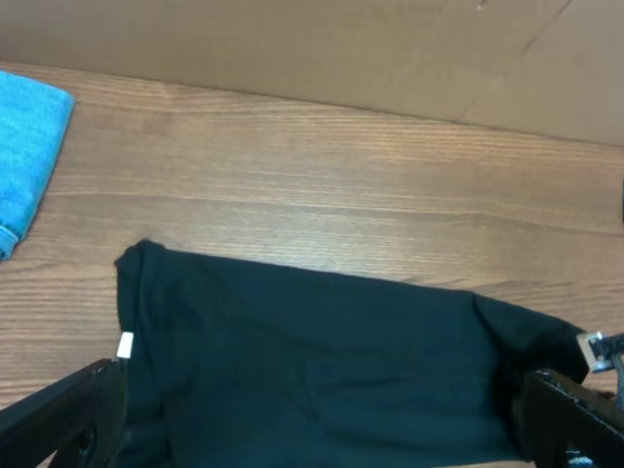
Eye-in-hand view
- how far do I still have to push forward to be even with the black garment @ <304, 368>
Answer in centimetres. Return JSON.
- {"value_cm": 30.3}
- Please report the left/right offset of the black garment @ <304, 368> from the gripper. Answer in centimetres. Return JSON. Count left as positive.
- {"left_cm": 2.7}
